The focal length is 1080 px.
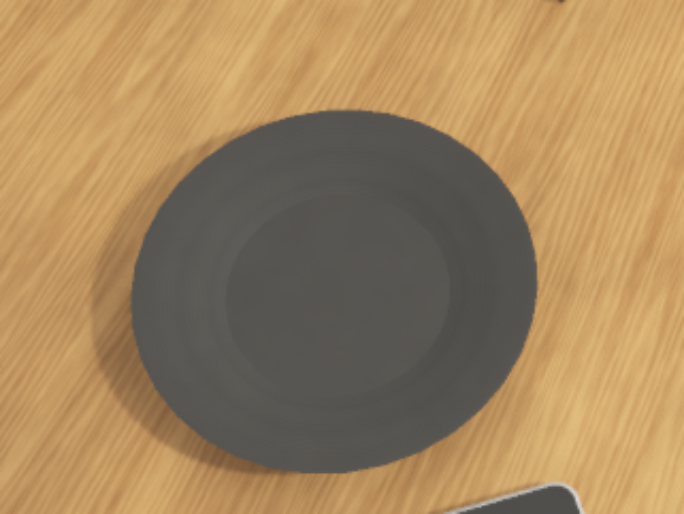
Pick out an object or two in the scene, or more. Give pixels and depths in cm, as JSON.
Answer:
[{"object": "plate", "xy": [333, 291], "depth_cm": 51.7}]

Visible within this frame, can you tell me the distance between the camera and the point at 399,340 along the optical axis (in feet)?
1.64

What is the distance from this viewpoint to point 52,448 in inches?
19.71

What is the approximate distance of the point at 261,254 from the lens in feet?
1.74

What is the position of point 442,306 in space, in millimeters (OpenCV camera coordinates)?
(48, 23, 507)

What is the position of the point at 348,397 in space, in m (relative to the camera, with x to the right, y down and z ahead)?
(0.003, 0.064, 0.490)

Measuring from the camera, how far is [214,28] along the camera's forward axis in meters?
0.61

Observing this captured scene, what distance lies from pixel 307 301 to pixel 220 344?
45 mm

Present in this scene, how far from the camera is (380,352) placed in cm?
49.9

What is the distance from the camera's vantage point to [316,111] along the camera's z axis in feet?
1.80

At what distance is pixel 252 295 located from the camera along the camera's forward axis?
0.52m

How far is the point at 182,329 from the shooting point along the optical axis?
508 millimetres
